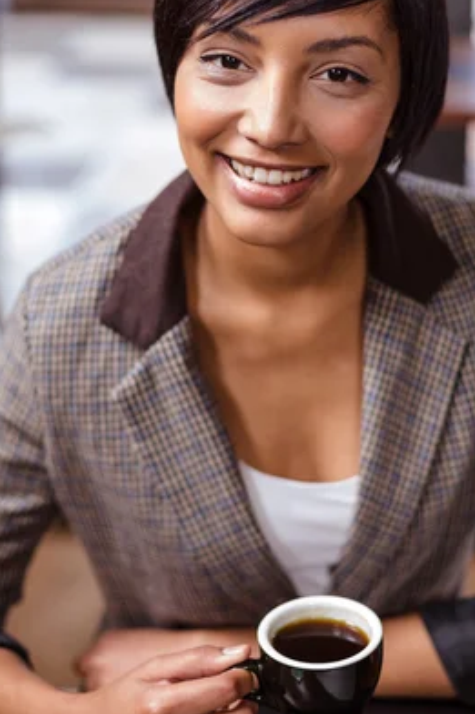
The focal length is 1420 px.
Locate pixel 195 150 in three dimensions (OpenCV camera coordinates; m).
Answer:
(-0.03, -0.17, 1.15)

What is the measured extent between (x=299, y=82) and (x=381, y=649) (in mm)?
427

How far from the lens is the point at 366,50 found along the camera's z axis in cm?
110

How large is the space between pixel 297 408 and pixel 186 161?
0.30 meters

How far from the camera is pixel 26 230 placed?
463 centimetres

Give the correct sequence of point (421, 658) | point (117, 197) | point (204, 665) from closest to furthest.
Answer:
1. point (204, 665)
2. point (421, 658)
3. point (117, 197)

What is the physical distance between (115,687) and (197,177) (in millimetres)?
413

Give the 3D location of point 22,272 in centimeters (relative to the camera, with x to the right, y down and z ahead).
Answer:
(-57, -23, 379)

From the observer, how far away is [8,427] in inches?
51.8

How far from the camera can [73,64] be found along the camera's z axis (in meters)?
6.44

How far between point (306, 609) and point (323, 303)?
399 mm

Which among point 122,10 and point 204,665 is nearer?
point 204,665

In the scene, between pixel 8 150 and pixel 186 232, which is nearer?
pixel 186 232

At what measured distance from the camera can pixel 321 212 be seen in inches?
45.6

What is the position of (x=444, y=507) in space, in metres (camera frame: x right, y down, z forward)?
(0.20, 0.14, 1.34)

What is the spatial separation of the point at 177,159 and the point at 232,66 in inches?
173

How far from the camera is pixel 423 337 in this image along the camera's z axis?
1336 millimetres

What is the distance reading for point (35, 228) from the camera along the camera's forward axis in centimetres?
464

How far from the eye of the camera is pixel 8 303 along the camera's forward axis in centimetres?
341

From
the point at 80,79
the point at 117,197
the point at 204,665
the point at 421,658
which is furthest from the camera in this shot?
the point at 80,79

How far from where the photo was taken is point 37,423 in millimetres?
1308

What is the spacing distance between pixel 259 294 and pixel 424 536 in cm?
28

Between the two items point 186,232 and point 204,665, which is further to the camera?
point 186,232
